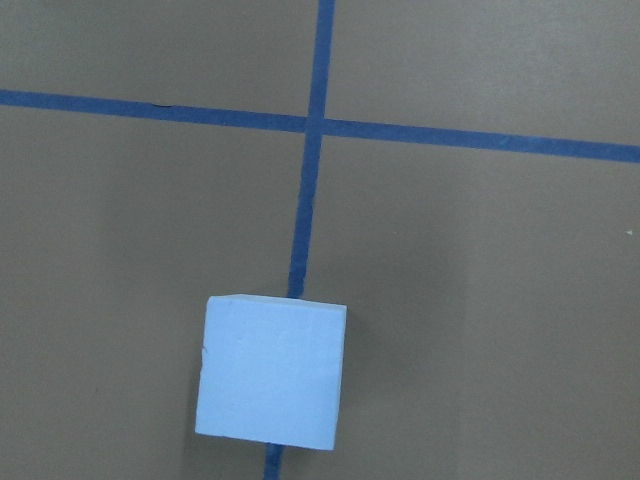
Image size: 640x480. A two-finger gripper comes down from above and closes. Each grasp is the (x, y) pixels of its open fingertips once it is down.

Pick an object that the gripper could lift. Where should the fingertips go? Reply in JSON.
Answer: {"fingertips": [[197, 353], [366, 367]]}

